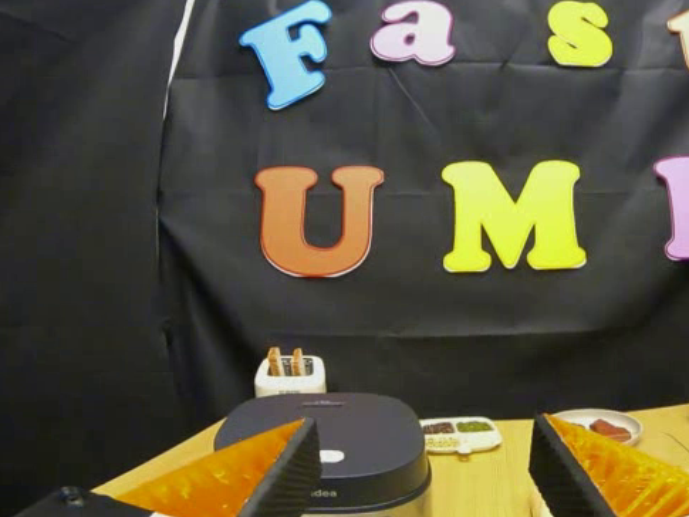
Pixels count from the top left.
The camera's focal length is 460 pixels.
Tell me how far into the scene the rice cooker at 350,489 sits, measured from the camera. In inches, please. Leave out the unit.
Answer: 12.6
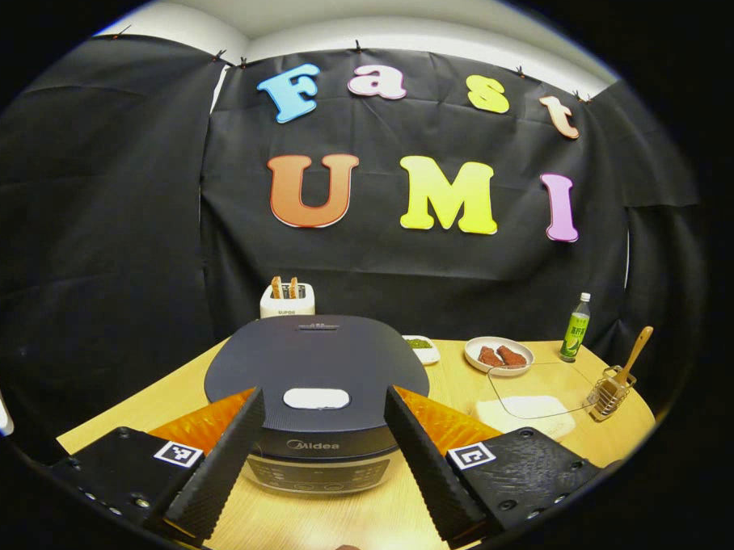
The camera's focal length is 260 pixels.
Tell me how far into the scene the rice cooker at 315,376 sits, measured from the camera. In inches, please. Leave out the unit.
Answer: 7.6
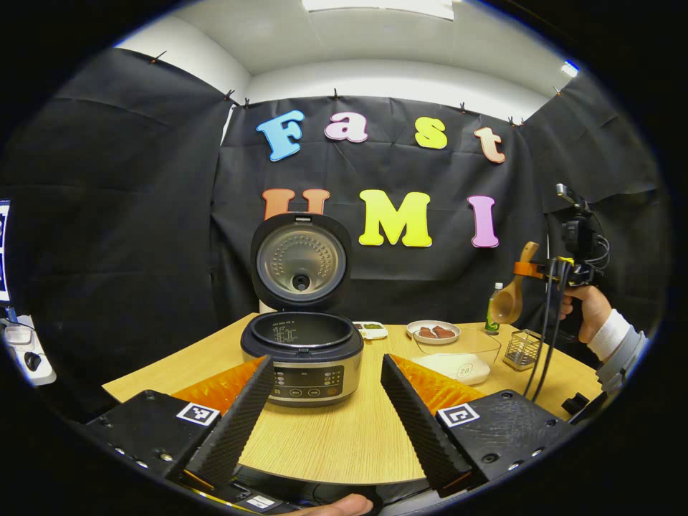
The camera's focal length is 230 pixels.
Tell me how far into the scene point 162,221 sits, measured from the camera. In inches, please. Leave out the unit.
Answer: 27.0
